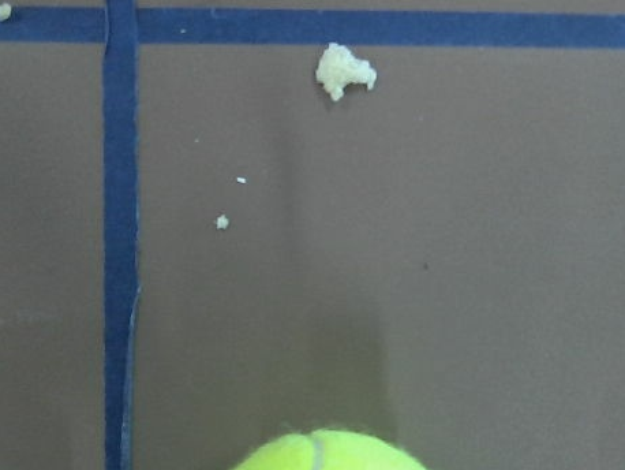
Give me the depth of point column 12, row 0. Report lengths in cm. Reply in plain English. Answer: Roughly 17.2 cm.
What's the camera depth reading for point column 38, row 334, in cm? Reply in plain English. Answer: I'd estimate 17.5 cm.
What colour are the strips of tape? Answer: Dark blue
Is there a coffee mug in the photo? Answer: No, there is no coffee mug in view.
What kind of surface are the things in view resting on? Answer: They are on a plain, flat, grey-brown surface marked with strips of tape.
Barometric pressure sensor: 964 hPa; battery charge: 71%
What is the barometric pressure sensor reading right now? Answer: The barometric pressure sensor reads 964 hPa.
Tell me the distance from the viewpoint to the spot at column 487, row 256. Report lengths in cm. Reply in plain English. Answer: 18.5 cm or so.
